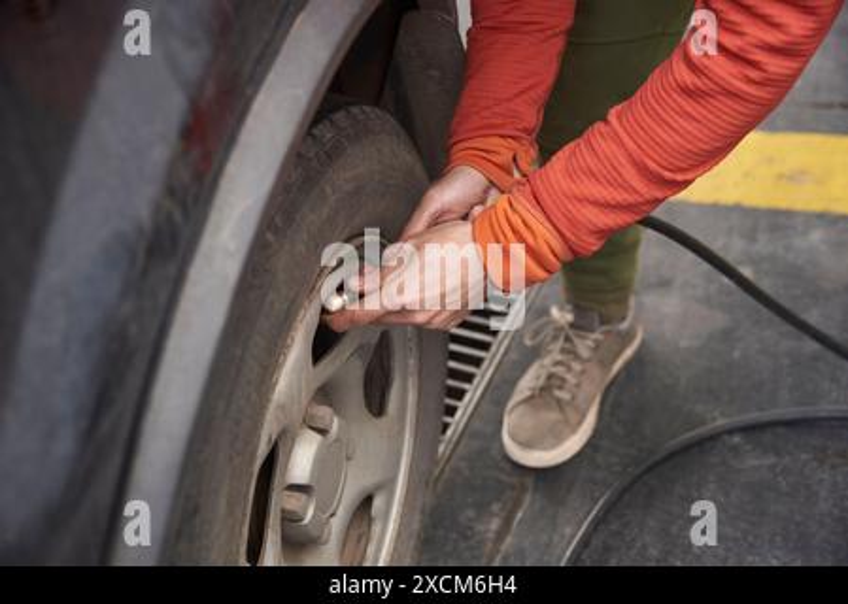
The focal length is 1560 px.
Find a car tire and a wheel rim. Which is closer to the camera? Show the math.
Car tire: at (267, 318), depth ≈ 147.2 cm
Wheel rim: at (335, 446), depth ≈ 171.4 cm
Depths: 147.2 < 171.4
Answer: car tire
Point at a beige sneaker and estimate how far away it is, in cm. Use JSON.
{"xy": [565, 385], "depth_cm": 225.8}
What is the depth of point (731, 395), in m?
2.24
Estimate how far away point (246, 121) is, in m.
1.40
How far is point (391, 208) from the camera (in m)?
1.70
